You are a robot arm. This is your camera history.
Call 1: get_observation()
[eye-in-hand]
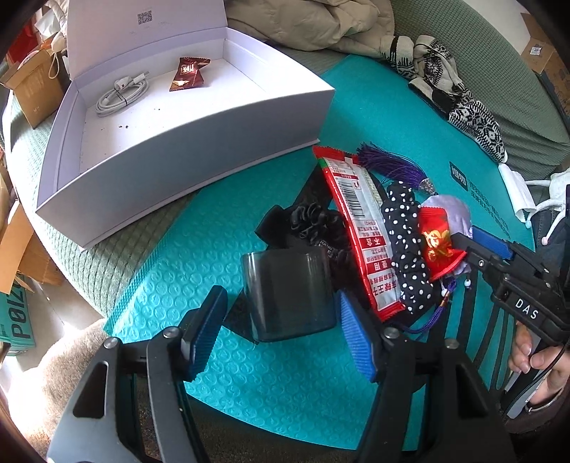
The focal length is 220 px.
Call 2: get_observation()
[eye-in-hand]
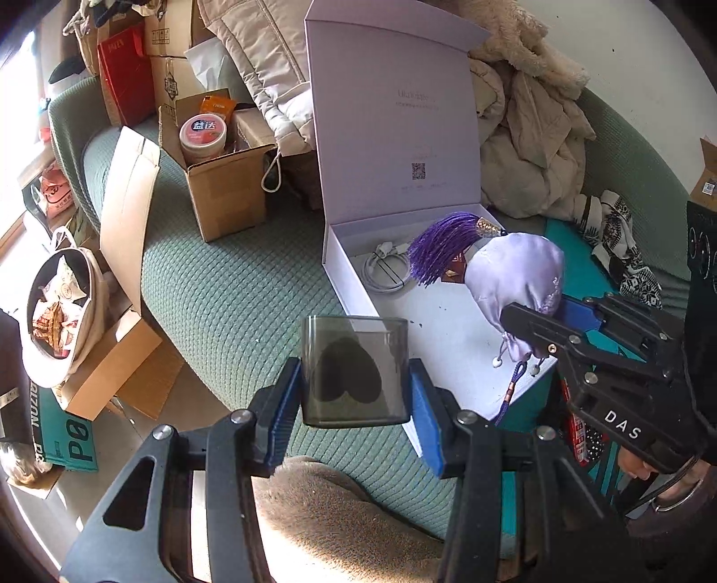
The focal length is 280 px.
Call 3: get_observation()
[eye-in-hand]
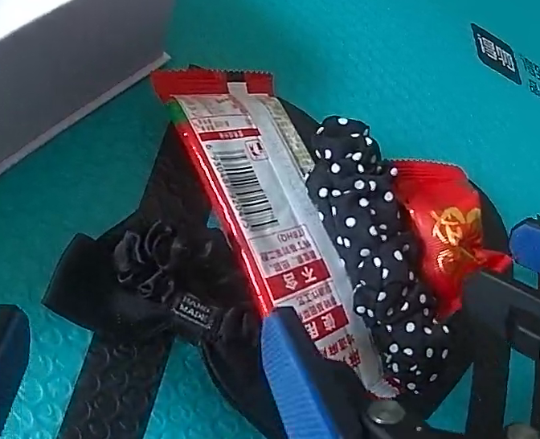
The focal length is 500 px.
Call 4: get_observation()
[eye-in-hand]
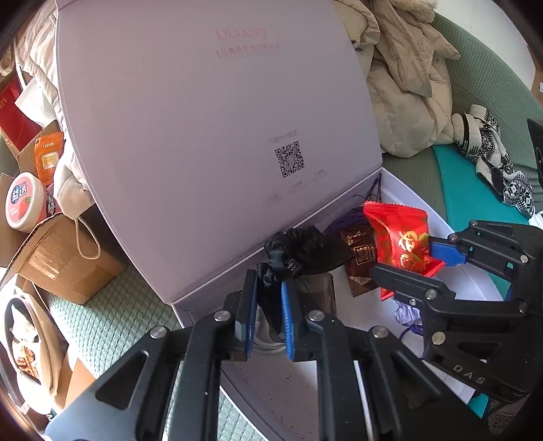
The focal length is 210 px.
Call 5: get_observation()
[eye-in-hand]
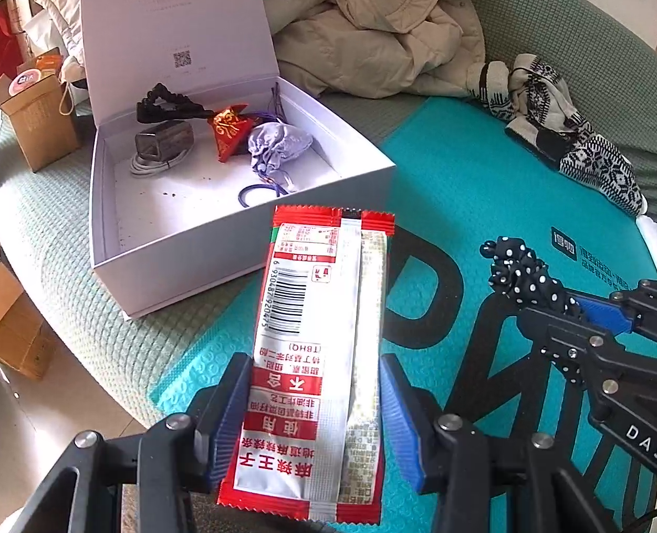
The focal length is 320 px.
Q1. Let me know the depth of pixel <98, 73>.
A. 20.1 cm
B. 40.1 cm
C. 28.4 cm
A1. C. 28.4 cm

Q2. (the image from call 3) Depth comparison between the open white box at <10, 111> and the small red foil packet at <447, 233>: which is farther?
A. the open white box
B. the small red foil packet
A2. B. the small red foil packet

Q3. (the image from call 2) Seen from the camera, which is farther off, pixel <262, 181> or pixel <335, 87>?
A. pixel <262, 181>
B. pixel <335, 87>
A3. A. pixel <262, 181>

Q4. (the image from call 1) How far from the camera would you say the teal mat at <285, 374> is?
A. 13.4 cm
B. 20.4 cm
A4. A. 13.4 cm

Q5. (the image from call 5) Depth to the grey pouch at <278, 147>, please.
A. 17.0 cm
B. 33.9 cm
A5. B. 33.9 cm

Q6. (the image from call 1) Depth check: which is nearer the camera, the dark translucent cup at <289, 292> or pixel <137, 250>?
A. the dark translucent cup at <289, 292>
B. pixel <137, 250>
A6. A. the dark translucent cup at <289, 292>

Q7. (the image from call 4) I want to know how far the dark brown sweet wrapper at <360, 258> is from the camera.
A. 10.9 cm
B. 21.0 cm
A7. B. 21.0 cm

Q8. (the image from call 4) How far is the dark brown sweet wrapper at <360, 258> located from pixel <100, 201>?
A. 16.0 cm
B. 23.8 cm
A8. B. 23.8 cm

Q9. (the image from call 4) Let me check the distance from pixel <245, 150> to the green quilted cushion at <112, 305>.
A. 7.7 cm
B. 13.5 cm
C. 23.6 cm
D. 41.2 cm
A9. C. 23.6 cm

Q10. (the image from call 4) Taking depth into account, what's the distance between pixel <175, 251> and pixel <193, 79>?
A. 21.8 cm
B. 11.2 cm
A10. B. 11.2 cm

